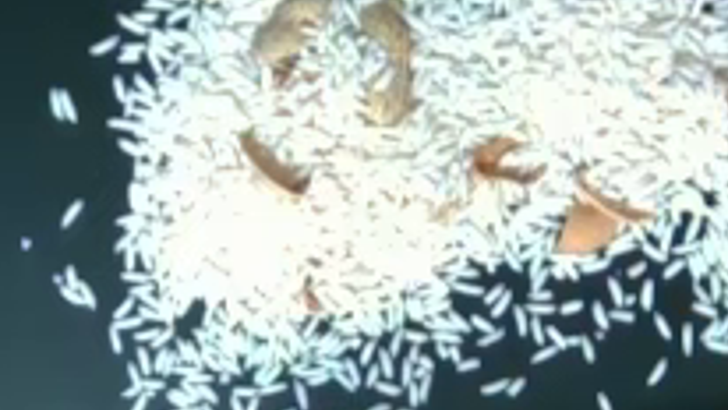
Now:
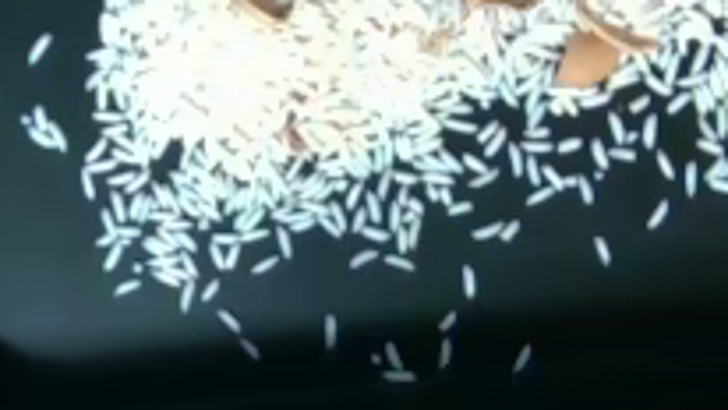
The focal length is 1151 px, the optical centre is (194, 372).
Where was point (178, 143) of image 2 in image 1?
[201, 302]
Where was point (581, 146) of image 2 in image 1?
[582, 308]
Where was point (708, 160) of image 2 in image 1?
[703, 322]
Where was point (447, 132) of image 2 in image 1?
[455, 294]
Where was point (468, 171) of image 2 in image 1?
[475, 330]
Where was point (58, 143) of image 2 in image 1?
[87, 300]
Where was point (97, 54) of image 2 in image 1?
[125, 219]
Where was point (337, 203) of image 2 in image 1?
[351, 359]
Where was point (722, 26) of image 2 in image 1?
[713, 199]
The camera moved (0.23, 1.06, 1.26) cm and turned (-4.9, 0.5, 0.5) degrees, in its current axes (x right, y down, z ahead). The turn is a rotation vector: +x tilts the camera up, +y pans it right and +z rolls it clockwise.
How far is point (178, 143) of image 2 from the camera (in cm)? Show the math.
In image 1: (201, 302)
Lens distortion: small
Corrected for the turn = (201, 302) rotated by (4.9, -0.5, -0.5) degrees = (190, 202)
Parallax in y = 202 - 143 = 59 px
Pixels from centre = 202 - 372 = -170 px
Depth = (focal length · move down - pixels from centre · move ahead) / parallax = (1151 · 1.06 - (-170) · 1.26) / 59 = (1220.06 - (-214.2)) / 59 = 1434.26 / 59 = 24.3 cm
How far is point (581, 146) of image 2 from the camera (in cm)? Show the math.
In image 1: (582, 308)
Lens distortion: small
Corrected for the turn = (582, 308) rotated by (4.9, -0.5, -0.5) degrees = (573, 206)
Parallax in y = 206 - 146 = 60 px
Pixels from centre = 206 - 372 = -166 px
Depth = (focal length · move down - pixels from centre · move ahead) / parallax = (1151 · 1.06 - (-166) · 1.26) / 60 = (1220.06 - (-209.16)) / 60 = 1429.22 / 60 = 23.8 cm
